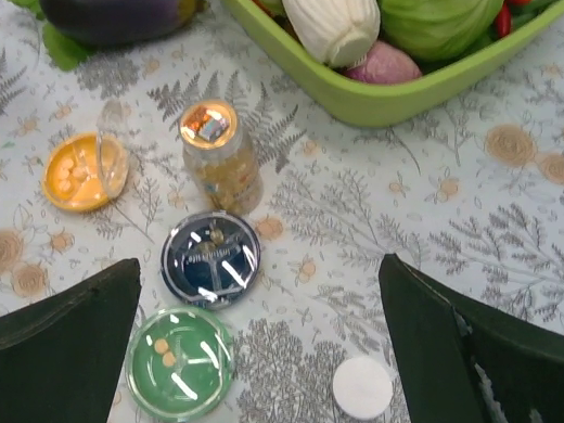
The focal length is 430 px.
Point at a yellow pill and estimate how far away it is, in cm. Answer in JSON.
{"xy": [161, 345], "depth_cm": 29.9}
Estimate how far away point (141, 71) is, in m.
0.418
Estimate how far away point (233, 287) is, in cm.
30.4
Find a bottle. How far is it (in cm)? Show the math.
Location: (221, 161)
Opposite edges: (191, 174), (252, 143)
Span in the image = sqrt((252 - 191)**2 + (174 - 143)**2) = 68 px
Actual span ~ 4.6 cm
Depth = focal length * actual span / span in the image = 430 * 4.6 / 68 = 29.1 cm
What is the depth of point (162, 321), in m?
0.302
